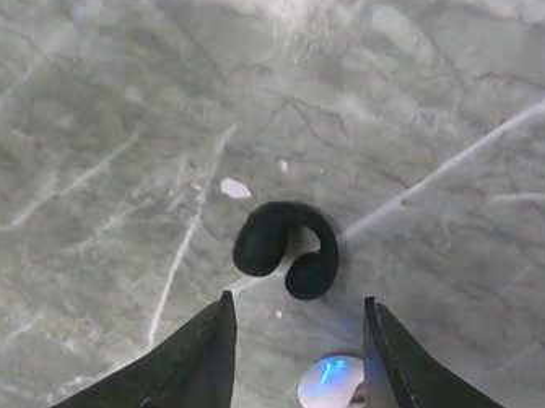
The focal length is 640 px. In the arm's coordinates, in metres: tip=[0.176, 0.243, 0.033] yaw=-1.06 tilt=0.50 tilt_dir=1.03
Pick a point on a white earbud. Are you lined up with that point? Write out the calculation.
White earbud: pixel (327, 387)
Going straight down, the gripper lands at: (316, 281)
Gap right in the image ≈ 0.004 m
Gap up in the image ≈ -0.030 m
Image right, in the arm's axes = (cos(yaw), sin(yaw)) = (cos(-1.06), sin(-1.06)) = (0.489, -0.872)
Image up, in the arm's axes = (-sin(yaw), cos(yaw)) = (0.872, 0.489)
Move = gap right * image right + gap up * image up = 0.004 * (0.489, -0.872) + (-0.030) * (0.872, 0.489) = (-0.024, -0.018) m
New position = tip + move = (0.176, 0.243) + (-0.024, -0.018) = (0.152, 0.225) m
Distance to move = sqrt((-0.024)^2 + (-0.018)^2) = 0.030 m
Lined up (within 0.02 m)? 0.030 >= 0.02, so no
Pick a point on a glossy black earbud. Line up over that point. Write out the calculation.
Glossy black earbud: pixel (262, 241)
Going straight down, the gripper lands at: (316, 281)
Gap right in the image ≈ -0.013 m
Gap up in the image ≈ 0.011 m
Image right, in the arm's axes = (cos(yaw), sin(yaw)) = (cos(-1.06), sin(-1.06)) = (0.489, -0.872)
Image up, in the arm's axes = (-sin(yaw), cos(yaw)) = (0.872, 0.489)
Move = gap right * image right + gap up * image up = -0.013 * (0.489, -0.872) + 0.011 * (0.872, 0.489) = (0.003, 0.017) m
New position = tip + move = (0.176, 0.243) + (0.003, 0.017) = (0.179, 0.260) m
Distance to move = sqrt(0.003^2 + 0.017^2) = 0.017 m
Lined up before the move (within 0.02 m)? 0.017 < 0.02, so yes
